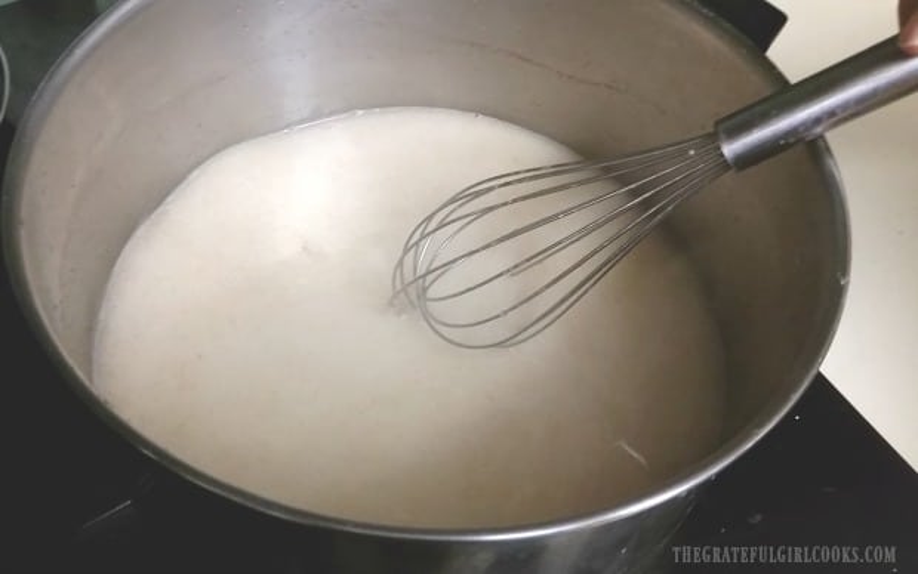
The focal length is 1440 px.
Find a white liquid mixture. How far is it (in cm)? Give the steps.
Position in the image: (370, 379)
Edge pixels: (113, 277), (717, 419)
Size in pixels = √((717 − 113)² + (419 − 277)²) = 620 px
True size ≈ 22.0 cm
Depth = focal length × true size ÷ size in pixels = 1440 × 22.0 ÷ 620 = 51.1 cm
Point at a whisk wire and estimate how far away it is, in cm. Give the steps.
Position in the image: (467, 209)
Edge pixels: (393, 301), (721, 156)
Size in pixels = √((721 − 393)² + (301 − 156)²) = 359 px
True size ≈ 13.1 cm
Depth = focal length × true size ÷ size in pixels = 1440 × 13.1 ÷ 359 = 52.5 cm
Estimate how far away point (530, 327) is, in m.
0.52
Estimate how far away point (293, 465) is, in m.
0.48
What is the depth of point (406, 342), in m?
0.51
